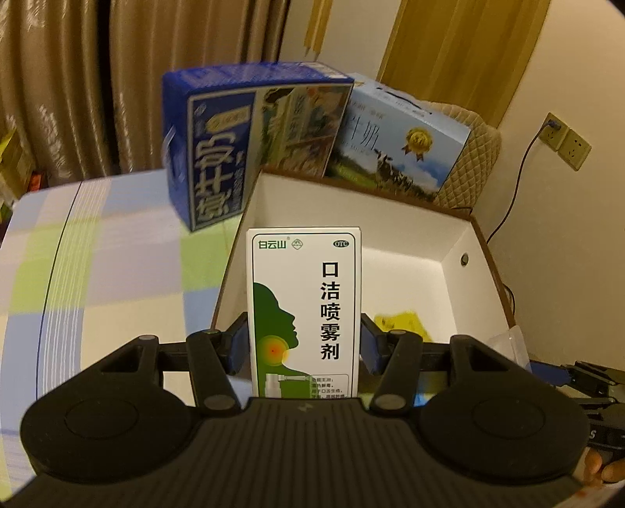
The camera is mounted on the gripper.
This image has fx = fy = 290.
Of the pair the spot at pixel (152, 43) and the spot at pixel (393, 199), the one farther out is the spot at pixel (152, 43).
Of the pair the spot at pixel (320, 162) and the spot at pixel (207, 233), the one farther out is the spot at pixel (320, 162).
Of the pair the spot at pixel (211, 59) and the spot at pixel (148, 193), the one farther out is the spot at pixel (211, 59).
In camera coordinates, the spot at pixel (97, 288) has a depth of 13 in.
